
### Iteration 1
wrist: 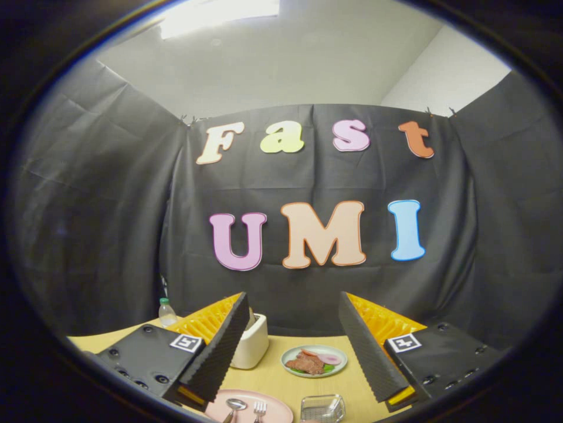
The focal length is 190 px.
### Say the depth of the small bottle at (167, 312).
Roughly 44.8 cm from the viewpoint.

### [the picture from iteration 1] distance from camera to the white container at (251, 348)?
That's 38.5 cm.

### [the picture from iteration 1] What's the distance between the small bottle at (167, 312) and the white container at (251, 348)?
Roughly 29.6 cm in a straight line.


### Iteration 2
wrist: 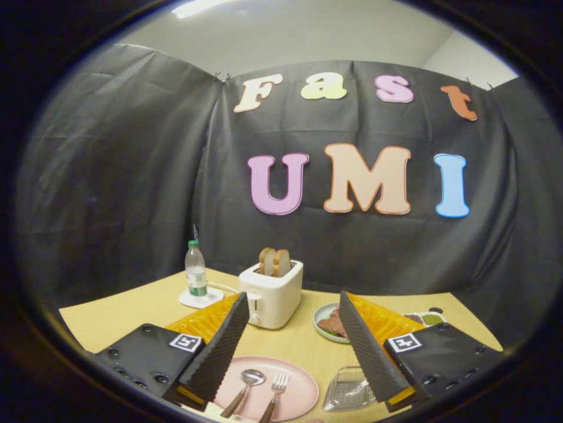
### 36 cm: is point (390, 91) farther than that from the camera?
Yes.

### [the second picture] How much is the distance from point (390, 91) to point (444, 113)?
Best guess: 29.7 cm.


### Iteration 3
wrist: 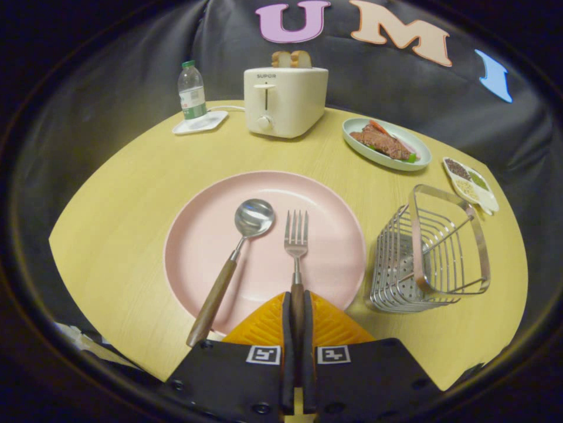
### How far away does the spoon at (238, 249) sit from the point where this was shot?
18.4 cm or so.

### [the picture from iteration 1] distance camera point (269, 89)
The camera is 127.9 cm from point (269, 89).


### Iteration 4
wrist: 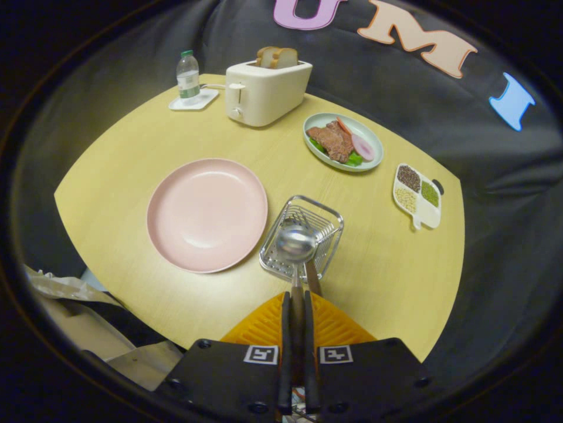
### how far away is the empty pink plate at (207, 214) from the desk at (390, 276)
Roughly 35.3 cm in a straight line.

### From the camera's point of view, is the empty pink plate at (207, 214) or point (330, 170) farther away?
Point (330, 170) is the more distant one.


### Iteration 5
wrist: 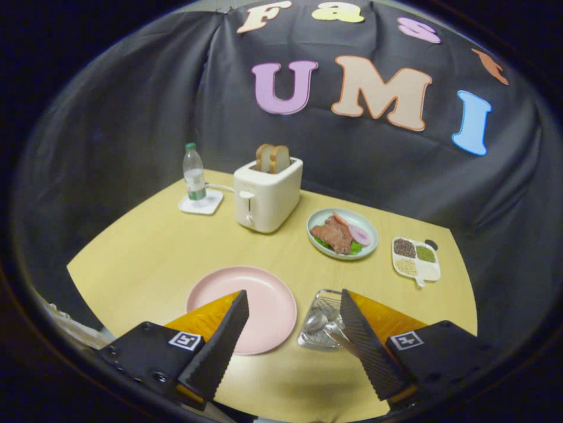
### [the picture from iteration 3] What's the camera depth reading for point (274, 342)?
Depth: 7.3 cm.

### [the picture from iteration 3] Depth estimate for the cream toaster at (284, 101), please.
It's roughly 27.8 cm from the lens.

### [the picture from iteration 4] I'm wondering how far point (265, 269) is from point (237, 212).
About 11.6 cm, straight-line.

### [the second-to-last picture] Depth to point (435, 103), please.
The camera is 36.5 cm from point (435, 103).

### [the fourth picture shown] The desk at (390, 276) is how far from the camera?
It's roughly 29.7 cm from the lens.

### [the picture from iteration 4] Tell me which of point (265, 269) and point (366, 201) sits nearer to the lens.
Point (265, 269), by the look of it.

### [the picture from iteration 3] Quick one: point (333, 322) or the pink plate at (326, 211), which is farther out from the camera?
It would be the pink plate at (326, 211).

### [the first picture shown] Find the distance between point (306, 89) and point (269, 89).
About 30.1 cm, straight-line.

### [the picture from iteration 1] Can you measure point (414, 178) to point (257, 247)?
Around 83.7 cm.

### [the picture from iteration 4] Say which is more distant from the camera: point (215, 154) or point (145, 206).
The farther one is point (215, 154).

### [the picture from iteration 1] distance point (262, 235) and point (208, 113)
Best guess: 137.4 cm.

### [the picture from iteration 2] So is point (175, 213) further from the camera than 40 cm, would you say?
Yes.

